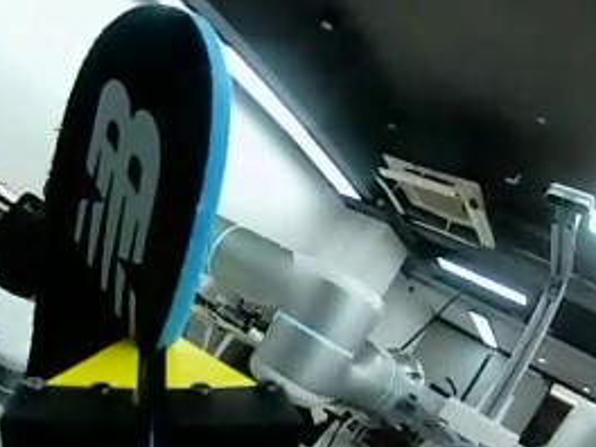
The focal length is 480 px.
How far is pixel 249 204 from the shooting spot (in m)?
4.640

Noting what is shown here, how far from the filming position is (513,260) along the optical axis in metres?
5.076

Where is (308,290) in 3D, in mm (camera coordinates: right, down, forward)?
(15, 85, 612)

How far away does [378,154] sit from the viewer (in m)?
5.368

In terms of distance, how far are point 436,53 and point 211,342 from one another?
3.364 m

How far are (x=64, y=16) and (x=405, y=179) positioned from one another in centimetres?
342.4

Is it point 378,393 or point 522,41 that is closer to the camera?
point 378,393

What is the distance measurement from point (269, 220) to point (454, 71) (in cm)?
233.9

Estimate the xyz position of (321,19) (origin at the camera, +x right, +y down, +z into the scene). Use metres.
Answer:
(0.301, -1.848, 4.139)

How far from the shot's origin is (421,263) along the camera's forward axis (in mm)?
6092

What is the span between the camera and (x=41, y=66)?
2.835 meters

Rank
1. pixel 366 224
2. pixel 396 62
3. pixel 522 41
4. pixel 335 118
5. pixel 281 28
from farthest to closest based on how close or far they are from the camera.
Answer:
pixel 366 224, pixel 335 118, pixel 396 62, pixel 281 28, pixel 522 41

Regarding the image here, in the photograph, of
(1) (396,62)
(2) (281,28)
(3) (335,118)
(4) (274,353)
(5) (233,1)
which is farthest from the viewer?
(3) (335,118)

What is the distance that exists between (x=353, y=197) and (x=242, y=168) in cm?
151.8

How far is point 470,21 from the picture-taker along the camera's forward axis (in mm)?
3164

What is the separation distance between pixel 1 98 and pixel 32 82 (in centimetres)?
25.8

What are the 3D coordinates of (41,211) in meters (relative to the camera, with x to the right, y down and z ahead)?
(-1.328, -0.048, 2.231)

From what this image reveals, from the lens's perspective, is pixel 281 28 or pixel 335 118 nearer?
pixel 281 28

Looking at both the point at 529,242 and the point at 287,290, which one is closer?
the point at 287,290

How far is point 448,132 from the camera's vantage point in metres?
4.812

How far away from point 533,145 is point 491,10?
1.562 meters

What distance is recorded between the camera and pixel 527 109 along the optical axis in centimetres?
367.3

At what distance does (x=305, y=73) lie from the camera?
4226mm
